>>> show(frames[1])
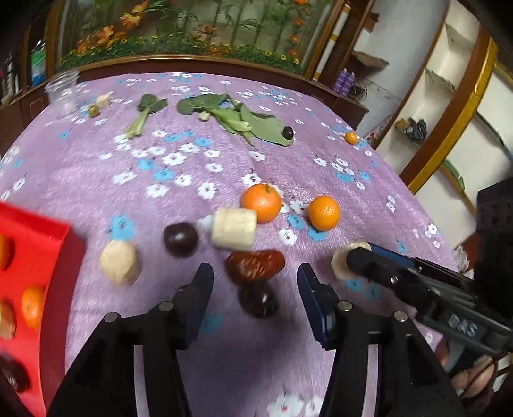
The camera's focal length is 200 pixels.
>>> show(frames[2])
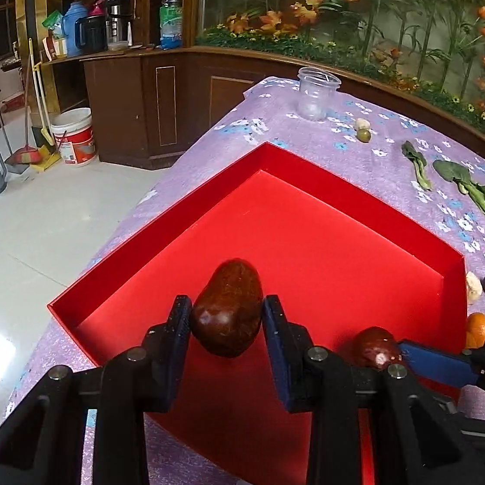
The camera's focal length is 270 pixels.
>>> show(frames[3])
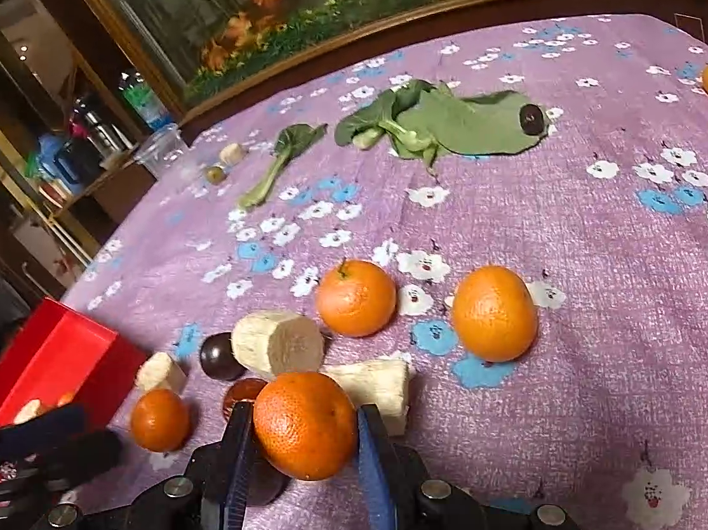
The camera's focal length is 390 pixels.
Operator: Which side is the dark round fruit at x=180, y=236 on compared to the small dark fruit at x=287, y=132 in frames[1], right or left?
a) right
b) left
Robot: b) left
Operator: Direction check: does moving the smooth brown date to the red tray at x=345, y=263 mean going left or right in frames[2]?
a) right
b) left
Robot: a) right
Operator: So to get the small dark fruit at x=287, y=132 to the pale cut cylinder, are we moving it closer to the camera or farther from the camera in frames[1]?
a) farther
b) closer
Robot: b) closer
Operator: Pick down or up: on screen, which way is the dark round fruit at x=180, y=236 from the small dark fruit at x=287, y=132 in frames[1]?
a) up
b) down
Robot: b) down
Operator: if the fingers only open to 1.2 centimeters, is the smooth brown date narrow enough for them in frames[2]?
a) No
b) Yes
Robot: a) No
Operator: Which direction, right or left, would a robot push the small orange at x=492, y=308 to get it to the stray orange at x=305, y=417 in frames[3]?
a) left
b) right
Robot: a) left
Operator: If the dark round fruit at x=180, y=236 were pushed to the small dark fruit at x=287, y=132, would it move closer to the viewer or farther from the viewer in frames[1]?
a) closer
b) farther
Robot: b) farther
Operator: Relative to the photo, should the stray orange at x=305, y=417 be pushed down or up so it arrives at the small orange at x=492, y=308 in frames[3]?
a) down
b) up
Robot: b) up
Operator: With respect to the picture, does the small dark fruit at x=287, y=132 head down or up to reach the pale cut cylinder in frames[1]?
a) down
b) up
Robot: a) down
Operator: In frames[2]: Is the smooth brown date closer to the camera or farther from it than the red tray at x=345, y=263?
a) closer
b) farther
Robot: a) closer
